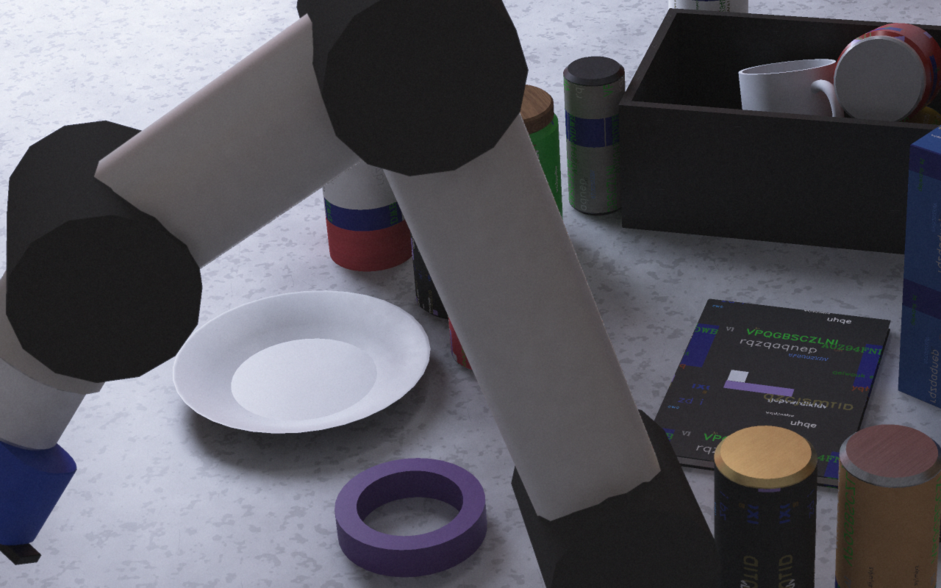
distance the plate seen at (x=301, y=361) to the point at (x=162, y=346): 0.57 metres.
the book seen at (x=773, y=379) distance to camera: 1.65 metres.
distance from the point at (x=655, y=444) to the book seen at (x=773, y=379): 0.38 metres.
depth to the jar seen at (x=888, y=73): 1.79 metres.
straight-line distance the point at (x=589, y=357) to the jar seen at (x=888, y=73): 0.70 metres.
